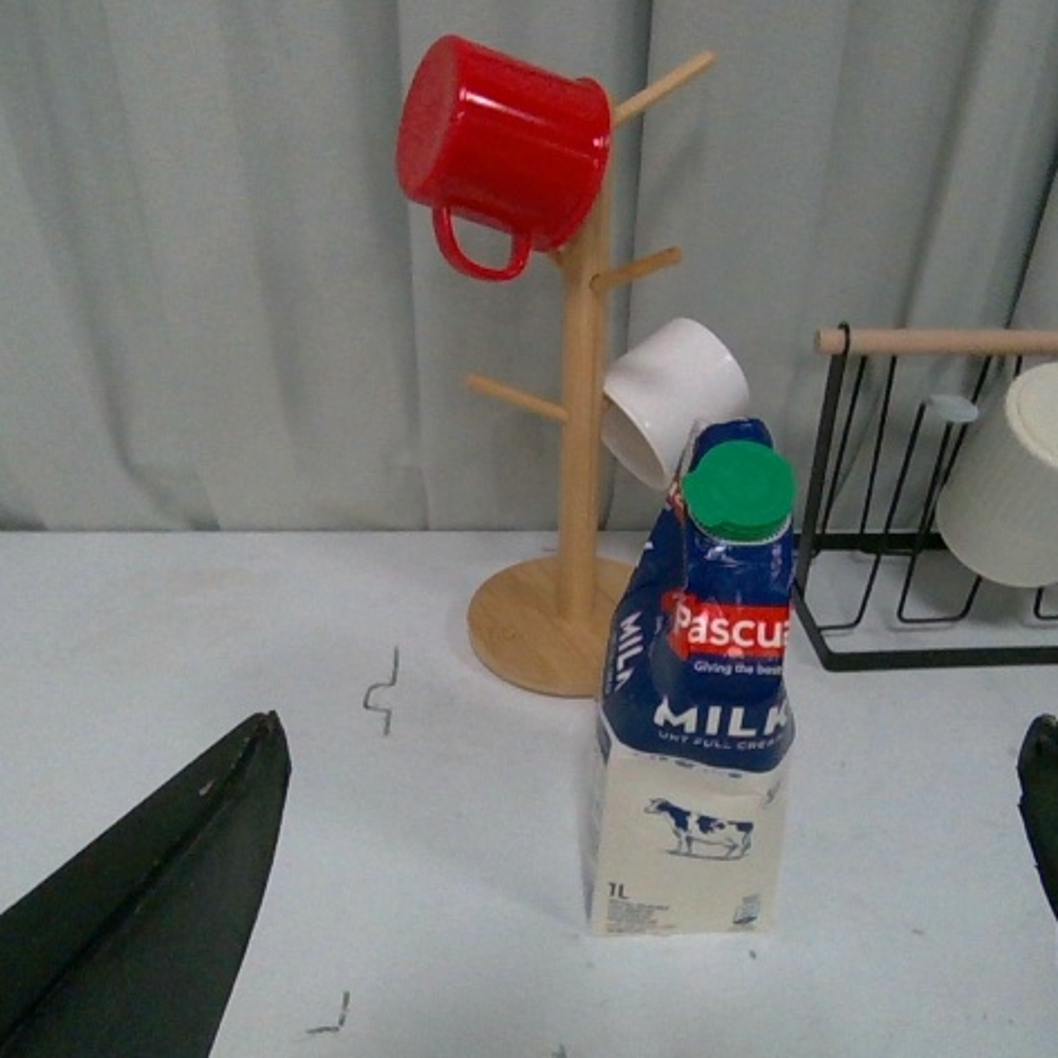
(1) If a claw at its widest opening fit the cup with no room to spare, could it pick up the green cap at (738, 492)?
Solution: yes
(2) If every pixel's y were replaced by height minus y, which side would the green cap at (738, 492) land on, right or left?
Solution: right
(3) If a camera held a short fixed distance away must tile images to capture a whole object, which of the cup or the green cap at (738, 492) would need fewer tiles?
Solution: the green cap
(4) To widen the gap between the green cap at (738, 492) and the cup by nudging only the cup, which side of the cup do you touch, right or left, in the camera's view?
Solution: right
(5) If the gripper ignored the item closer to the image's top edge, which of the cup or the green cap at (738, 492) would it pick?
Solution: the green cap
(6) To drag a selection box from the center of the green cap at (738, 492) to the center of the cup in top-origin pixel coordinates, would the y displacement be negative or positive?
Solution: negative
